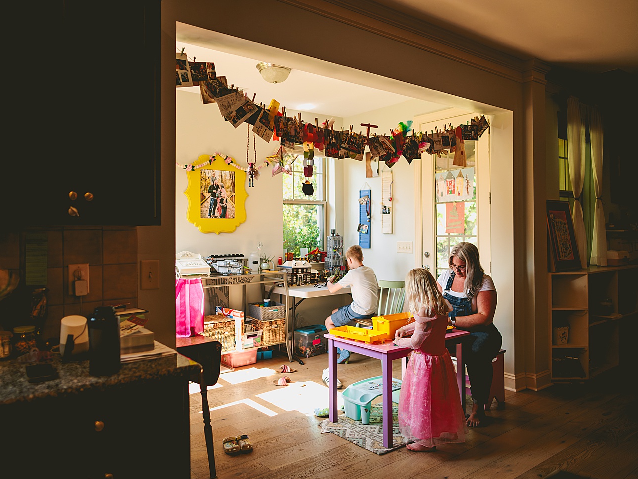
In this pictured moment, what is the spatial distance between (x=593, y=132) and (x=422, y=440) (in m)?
3.73

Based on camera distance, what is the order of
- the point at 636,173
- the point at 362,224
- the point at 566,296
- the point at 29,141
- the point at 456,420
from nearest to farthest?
1. the point at 29,141
2. the point at 456,420
3. the point at 566,296
4. the point at 636,173
5. the point at 362,224

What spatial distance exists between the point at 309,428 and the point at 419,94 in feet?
8.21

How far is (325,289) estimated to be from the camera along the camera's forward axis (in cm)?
525

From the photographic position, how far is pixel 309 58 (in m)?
2.81

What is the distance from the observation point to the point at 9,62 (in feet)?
5.22

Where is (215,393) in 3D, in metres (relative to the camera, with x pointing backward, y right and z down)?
(-4.05, -0.86, 1.28)

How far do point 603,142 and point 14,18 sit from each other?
536 cm

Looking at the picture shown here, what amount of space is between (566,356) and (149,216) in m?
4.08

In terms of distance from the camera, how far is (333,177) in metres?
6.33

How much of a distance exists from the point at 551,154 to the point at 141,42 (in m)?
3.88

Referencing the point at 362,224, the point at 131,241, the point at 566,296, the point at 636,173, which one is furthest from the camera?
the point at 362,224

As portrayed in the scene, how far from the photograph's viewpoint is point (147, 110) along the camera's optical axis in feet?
6.05

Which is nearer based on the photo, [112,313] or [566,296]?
[112,313]

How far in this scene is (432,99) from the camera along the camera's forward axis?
3.79m

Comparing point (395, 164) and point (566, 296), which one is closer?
point (566, 296)

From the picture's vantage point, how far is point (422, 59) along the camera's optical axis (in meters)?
3.47

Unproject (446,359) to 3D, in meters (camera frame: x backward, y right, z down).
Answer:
(-3.01, 0.78, 0.73)

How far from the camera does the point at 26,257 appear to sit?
1.94 meters

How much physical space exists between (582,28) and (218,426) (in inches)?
149

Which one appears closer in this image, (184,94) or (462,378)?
(462,378)

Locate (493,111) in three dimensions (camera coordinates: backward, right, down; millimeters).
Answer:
(-4143, 1479, -1087)

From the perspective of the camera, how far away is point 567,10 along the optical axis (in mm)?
3179
